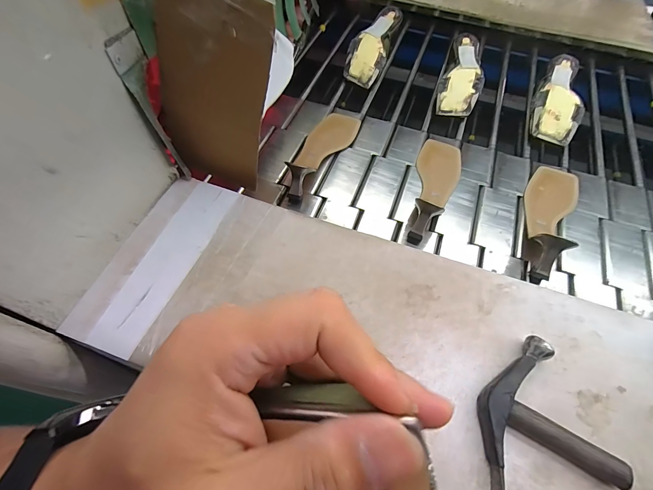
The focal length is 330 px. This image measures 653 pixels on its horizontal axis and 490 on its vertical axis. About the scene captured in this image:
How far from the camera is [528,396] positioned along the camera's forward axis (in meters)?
0.341

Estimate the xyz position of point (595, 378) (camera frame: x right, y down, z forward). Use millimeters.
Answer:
(291, 144, 353)

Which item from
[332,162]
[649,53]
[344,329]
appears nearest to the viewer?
[344,329]

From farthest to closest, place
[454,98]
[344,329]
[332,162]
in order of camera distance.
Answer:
[454,98] → [332,162] → [344,329]

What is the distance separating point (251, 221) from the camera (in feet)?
1.439

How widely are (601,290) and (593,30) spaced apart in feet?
2.162

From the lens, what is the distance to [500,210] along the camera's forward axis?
53.1 cm

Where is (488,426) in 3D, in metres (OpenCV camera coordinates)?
(0.154, 0.173, 0.312)

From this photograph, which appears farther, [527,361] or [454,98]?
[454,98]

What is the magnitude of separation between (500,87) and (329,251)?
1.948 ft

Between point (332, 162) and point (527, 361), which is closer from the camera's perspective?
point (527, 361)

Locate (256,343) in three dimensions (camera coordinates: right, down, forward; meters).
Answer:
(-0.022, 0.030, 0.101)

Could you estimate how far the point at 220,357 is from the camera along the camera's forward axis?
0.099 meters

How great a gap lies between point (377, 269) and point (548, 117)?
0.475m

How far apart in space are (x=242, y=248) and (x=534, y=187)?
0.492 meters

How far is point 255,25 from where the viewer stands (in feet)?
1.100

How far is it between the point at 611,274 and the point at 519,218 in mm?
145

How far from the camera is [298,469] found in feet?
0.310

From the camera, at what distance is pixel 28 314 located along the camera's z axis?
320mm

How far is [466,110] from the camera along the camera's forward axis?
25.02 inches

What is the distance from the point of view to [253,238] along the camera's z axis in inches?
16.74

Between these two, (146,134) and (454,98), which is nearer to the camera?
(146,134)

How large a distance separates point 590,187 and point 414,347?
464 mm
